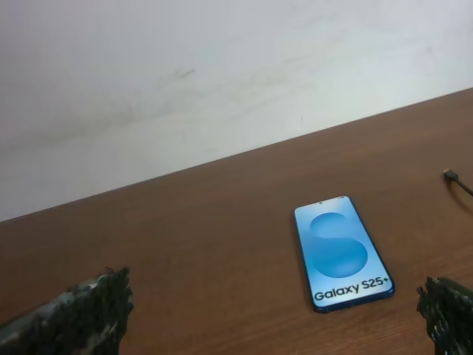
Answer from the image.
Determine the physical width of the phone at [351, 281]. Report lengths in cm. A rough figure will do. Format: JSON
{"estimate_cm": 7}

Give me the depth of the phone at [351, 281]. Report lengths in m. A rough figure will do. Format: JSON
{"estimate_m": 0.30}

